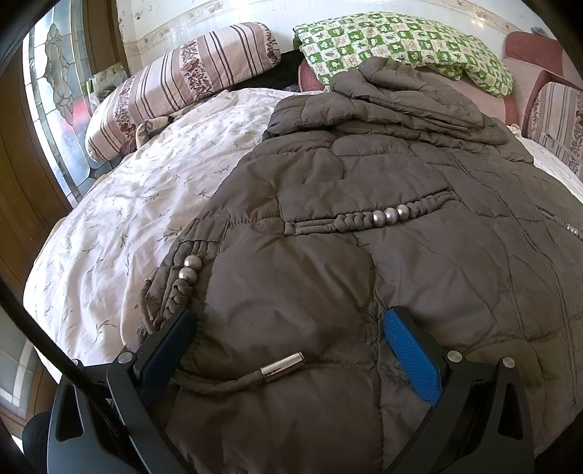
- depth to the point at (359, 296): 105 millimeters
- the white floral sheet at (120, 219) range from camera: 226 millimeters
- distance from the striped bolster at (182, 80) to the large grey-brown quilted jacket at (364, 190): 690 millimeters
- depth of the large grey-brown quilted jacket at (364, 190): 158 millimeters
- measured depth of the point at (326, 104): 269 millimeters
